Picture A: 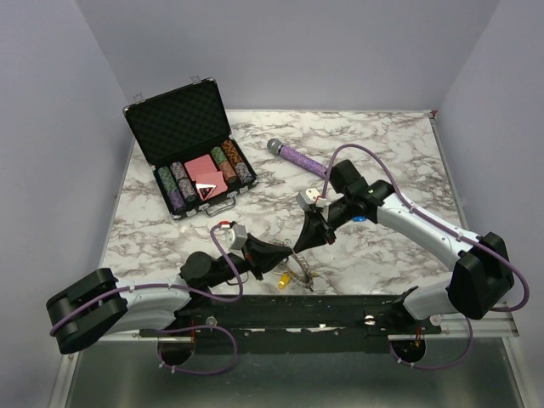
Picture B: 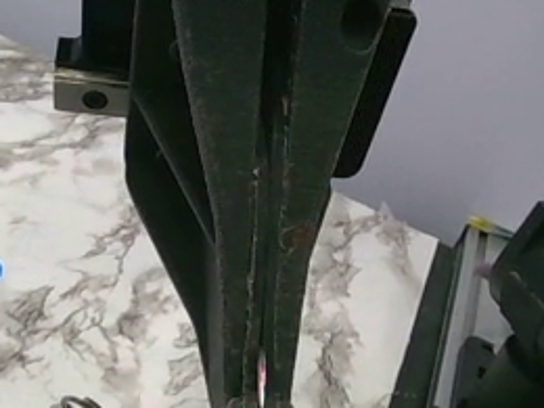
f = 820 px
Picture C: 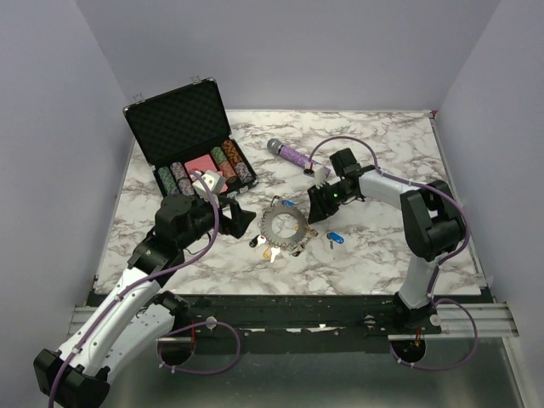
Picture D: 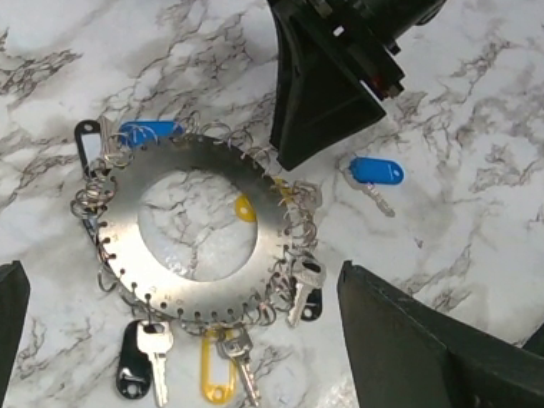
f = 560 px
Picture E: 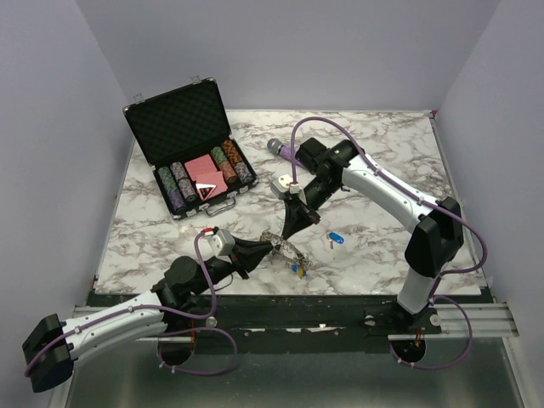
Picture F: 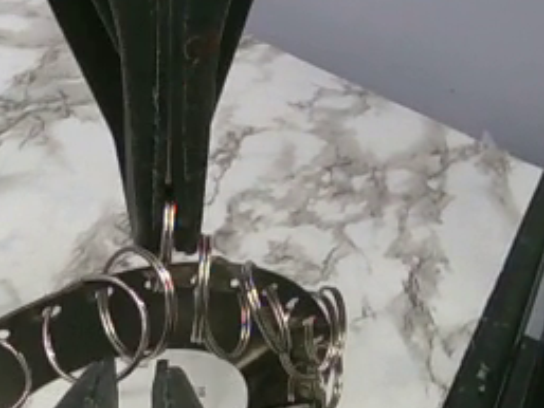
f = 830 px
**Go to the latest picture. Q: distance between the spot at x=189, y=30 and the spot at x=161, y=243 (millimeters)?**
42

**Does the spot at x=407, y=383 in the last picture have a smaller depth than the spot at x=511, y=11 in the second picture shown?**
Yes

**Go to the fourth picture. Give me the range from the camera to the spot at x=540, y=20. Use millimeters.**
640

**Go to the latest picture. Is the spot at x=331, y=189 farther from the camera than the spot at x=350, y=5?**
No

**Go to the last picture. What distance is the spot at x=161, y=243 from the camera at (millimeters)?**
166

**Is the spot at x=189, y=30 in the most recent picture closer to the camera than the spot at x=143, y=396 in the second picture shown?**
Yes

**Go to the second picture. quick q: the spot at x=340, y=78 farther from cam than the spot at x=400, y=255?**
No

